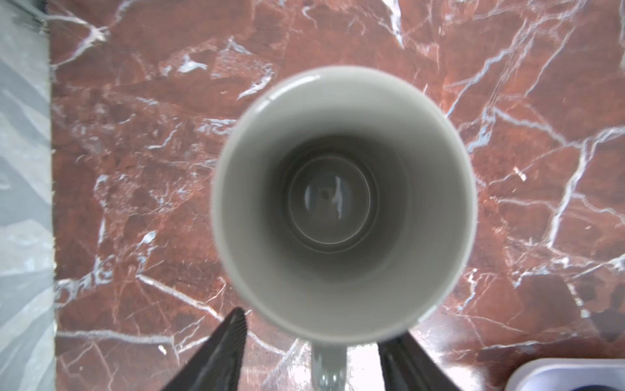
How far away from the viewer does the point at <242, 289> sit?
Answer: Somewhere near 6.9 cm.
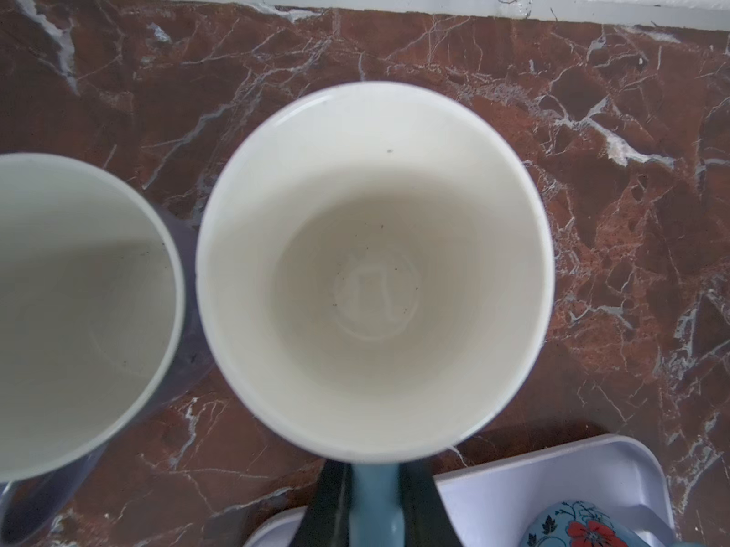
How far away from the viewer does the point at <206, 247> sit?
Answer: Somewhere near 7.2 cm.
